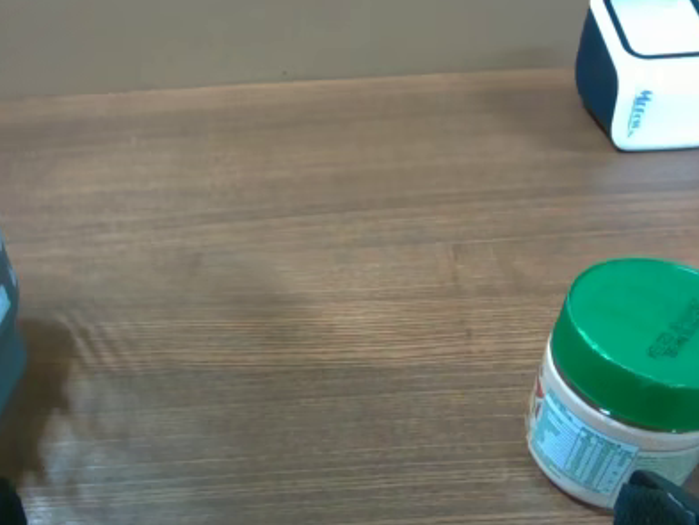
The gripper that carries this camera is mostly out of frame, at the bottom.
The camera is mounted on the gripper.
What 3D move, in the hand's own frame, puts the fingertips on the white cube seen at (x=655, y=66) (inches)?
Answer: right 9.4, up 1.7, forward 14.8
